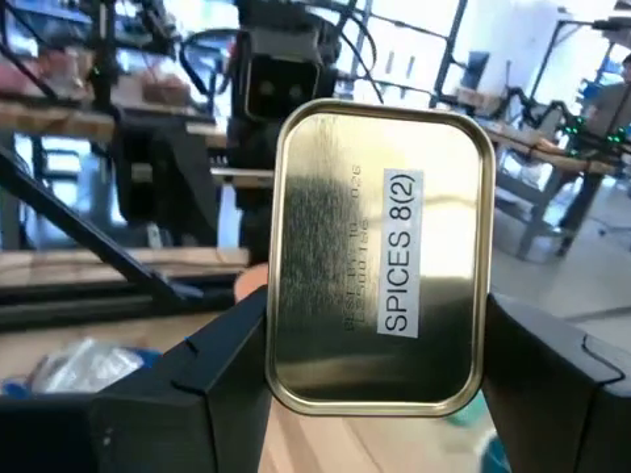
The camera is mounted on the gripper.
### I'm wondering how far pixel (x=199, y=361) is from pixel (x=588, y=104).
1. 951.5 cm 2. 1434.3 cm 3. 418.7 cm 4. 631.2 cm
3.

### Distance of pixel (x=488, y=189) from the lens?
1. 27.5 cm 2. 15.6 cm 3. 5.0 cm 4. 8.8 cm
4.

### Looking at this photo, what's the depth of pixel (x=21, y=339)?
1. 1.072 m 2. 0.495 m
2.

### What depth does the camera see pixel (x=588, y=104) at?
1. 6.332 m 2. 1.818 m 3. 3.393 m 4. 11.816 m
3.

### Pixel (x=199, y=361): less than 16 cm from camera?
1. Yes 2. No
1.

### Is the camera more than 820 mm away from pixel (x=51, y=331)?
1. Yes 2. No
2.

